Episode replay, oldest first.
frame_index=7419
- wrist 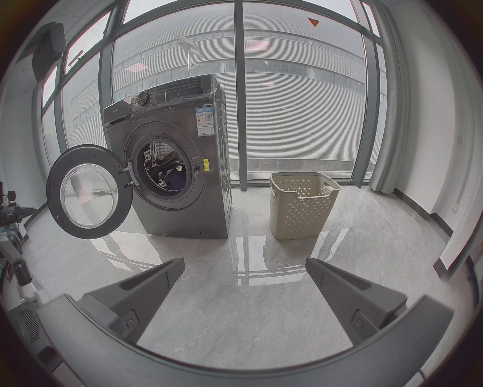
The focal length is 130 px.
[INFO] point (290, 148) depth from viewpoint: 124.0 cm
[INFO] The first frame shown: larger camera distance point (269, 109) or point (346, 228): point (269, 109)
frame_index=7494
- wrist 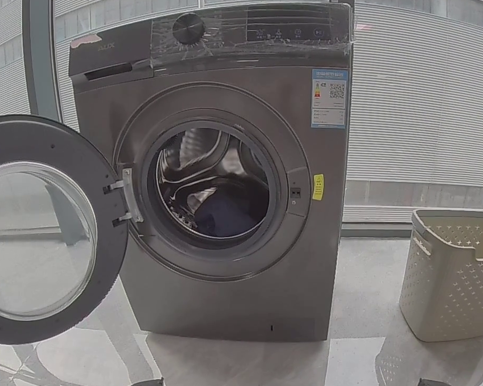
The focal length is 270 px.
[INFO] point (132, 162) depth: 60.8 cm
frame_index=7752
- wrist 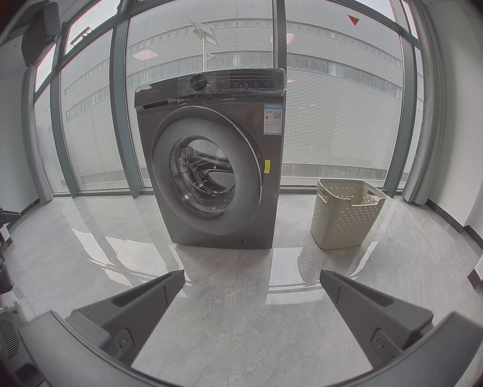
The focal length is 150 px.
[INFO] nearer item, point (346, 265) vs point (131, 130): point (346, 265)
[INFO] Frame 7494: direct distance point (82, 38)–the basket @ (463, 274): 104.5 cm
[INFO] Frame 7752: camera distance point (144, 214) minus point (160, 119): 63.0 cm
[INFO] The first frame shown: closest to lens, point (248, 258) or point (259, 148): point (248, 258)
